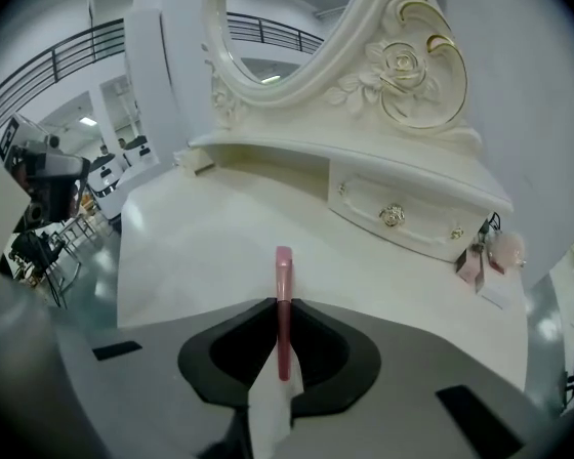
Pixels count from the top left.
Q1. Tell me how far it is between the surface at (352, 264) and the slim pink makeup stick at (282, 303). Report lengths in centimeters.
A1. about 8.3 centimetres

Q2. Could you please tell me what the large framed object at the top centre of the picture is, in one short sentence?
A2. It is a mirror in an ornate cream-coloured frame.

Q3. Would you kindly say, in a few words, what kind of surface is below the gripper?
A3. A smooth, cream-white tabletop.

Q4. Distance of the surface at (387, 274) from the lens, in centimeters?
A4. about 13.2 centimetres

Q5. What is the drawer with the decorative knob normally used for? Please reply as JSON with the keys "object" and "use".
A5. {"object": "drawer", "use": "storing small items"}

